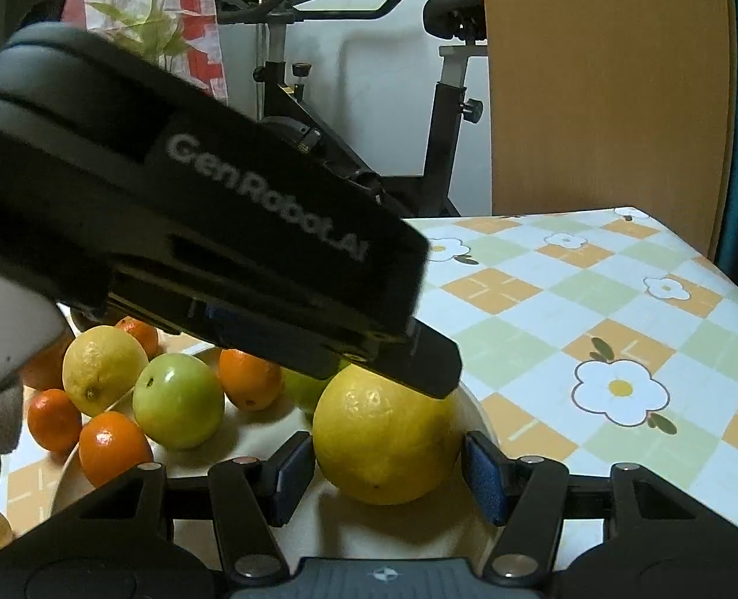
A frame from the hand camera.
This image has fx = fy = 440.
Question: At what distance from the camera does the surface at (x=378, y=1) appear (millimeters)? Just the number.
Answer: 1110

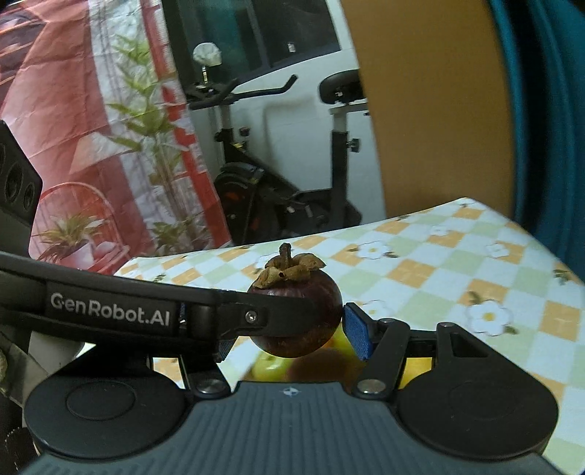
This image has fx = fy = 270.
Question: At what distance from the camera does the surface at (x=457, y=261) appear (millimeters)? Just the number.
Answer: 328

